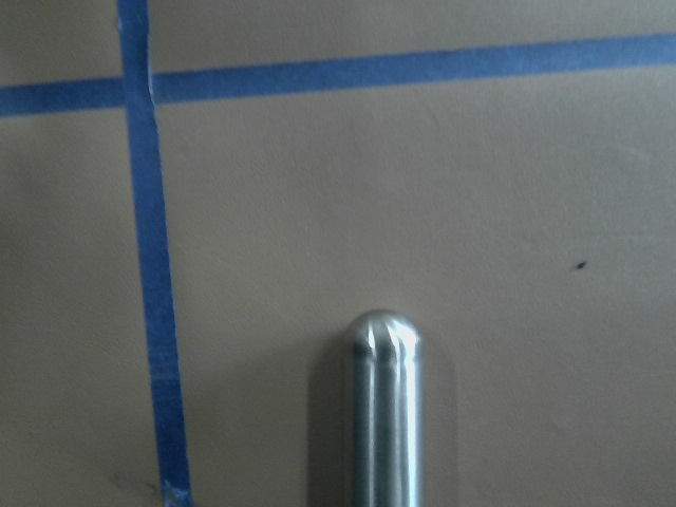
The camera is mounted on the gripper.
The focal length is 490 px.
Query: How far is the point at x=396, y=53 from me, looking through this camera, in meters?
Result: 0.154 meters
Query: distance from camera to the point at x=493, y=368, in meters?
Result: 0.158 meters
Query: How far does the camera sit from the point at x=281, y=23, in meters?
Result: 0.153 meters
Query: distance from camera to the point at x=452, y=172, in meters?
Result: 0.155 meters
